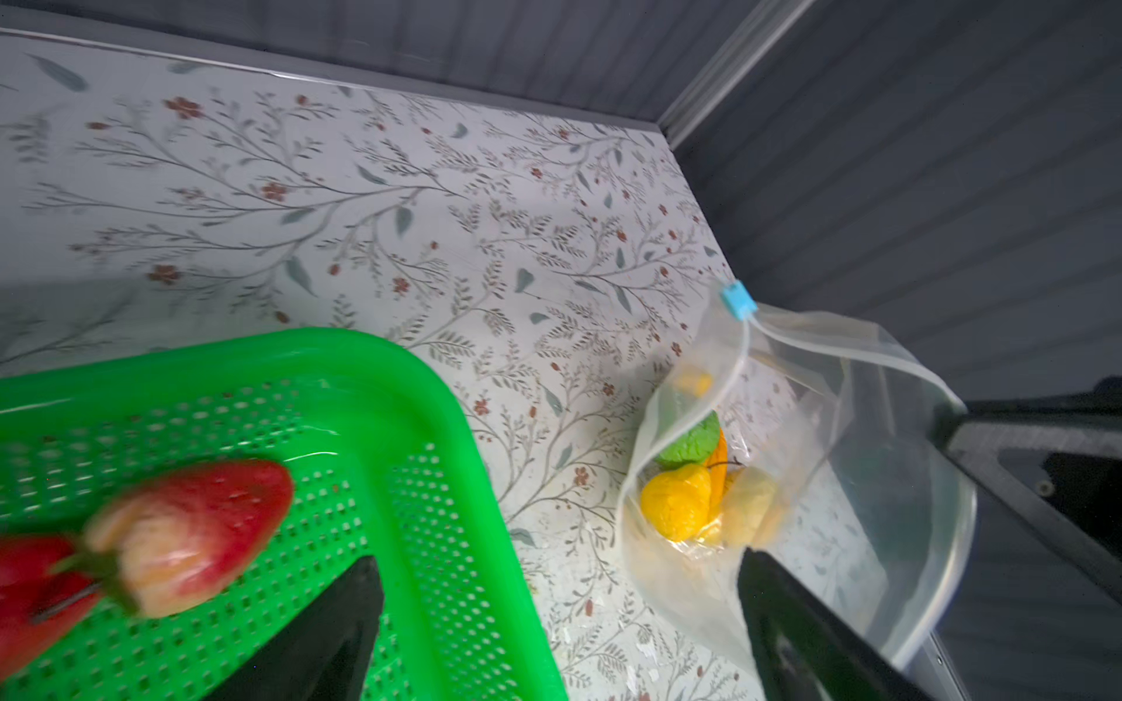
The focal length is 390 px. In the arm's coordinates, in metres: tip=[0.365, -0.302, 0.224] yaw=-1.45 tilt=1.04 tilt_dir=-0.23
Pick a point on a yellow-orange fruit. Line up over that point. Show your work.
Yellow-orange fruit: pixel (673, 501)
Spot straight below the gripper: (392, 575)
Gap right in the picture ≈ 0.196 m
Gap up in the picture ≈ 0.048 m
Picture right, in the arm's axes = (cos(yaw), sin(yaw)) = (cos(-1.45), sin(-1.45)) = (0.121, -0.993)
Picture up, in the arm's axes = (-sin(yaw), cos(yaw)) = (0.993, 0.121)
Move = gap right * picture right + gap up * picture up = 0.196 * (0.121, -0.993) + 0.048 * (0.993, 0.121) = (0.071, -0.189) m
Target = tip + move = (0.365, -0.302) + (0.071, -0.189) = (0.436, -0.491) m
Length of the move = sqrt(0.071^2 + (-0.189)^2) = 0.202 m
Lined up before the move (within 0.02 m)? 0.202 >= 0.02, so no
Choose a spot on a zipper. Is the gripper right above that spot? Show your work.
Zipper: pixel (738, 301)
Spot straight below the gripper: (392, 575)
Gap right in the picture ≈ 0.083 m
Gap up in the picture ≈ 0.097 m
Picture right, in the arm's axes = (cos(yaw), sin(yaw)) = (cos(-1.45), sin(-1.45)) = (0.121, -0.993)
Picture up, in the arm's axes = (-sin(yaw), cos(yaw)) = (0.993, 0.121)
Move = gap right * picture right + gap up * picture up = 0.083 * (0.121, -0.993) + 0.097 * (0.993, 0.121) = (0.106, -0.071) m
Target = tip + move = (0.365, -0.302) + (0.106, -0.071) = (0.471, -0.373) m
Length of the move = sqrt(0.106^2 + (-0.071)^2) = 0.128 m
Lined up (within 0.02 m)? 0.128 >= 0.02, so no
